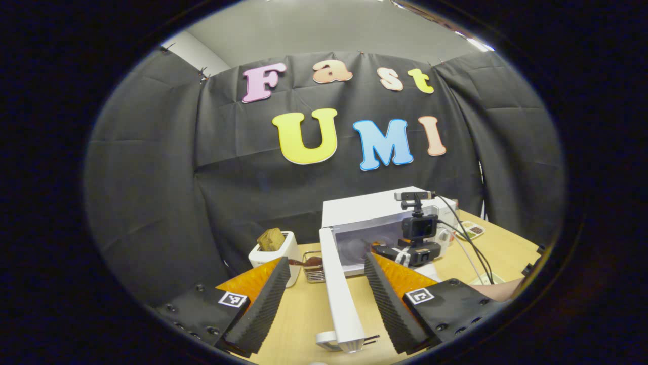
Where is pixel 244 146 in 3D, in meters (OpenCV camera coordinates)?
(-0.427, -0.238, 0.773)

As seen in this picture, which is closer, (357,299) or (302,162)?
(357,299)

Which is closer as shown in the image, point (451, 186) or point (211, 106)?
point (211, 106)

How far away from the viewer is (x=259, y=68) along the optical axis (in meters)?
0.784

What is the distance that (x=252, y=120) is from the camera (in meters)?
0.785

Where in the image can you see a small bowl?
[485,279]

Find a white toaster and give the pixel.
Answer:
(276, 250)

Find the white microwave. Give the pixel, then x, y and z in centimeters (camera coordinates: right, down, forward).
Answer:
(369,212), at (14.3, 9.7, 48.7)

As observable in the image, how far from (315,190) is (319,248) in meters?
0.338

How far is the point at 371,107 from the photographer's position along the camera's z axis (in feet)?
2.835

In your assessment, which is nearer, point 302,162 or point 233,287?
point 233,287

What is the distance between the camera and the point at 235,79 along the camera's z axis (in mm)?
749

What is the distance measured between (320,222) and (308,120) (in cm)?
64.4

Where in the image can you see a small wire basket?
(313, 270)

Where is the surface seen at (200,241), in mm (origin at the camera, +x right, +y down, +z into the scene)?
(-658, 338, 631)

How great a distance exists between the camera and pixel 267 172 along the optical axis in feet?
2.618

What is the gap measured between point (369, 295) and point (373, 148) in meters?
0.817

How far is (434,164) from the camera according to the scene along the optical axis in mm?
903

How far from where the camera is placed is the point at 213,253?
27.06 inches

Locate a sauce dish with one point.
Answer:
[472,230]

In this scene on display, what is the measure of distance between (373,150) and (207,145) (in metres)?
0.963

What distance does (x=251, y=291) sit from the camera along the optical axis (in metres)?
0.076
